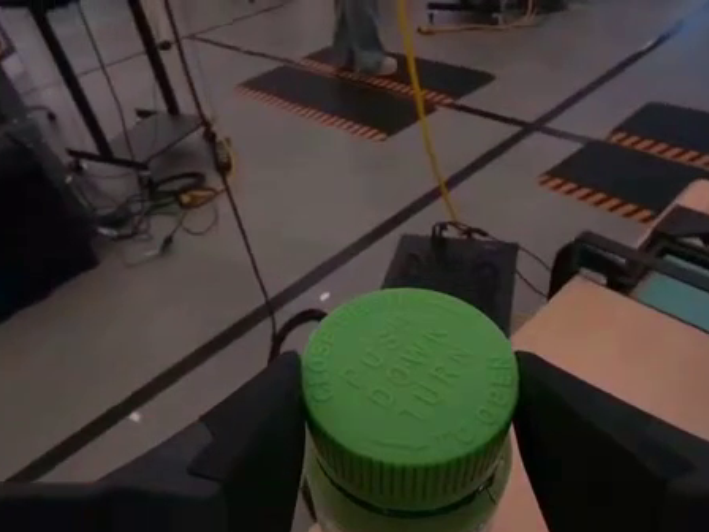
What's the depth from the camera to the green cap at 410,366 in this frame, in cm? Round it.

About 10 cm.

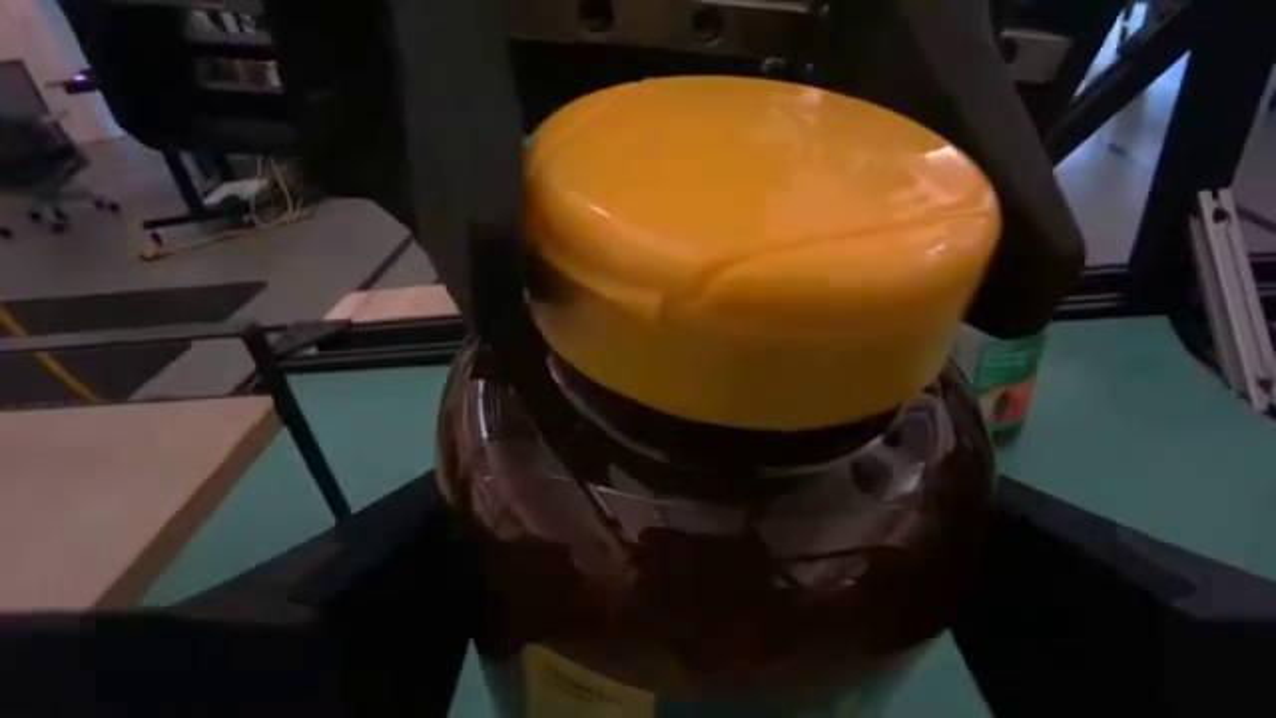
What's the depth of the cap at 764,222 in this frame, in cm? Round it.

About 5 cm.

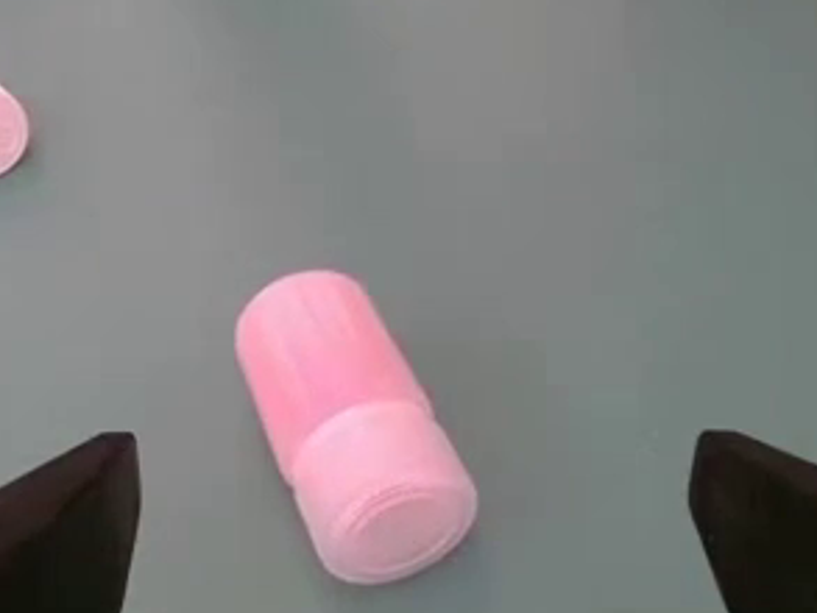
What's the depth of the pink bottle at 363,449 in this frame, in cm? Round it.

About 17 cm.

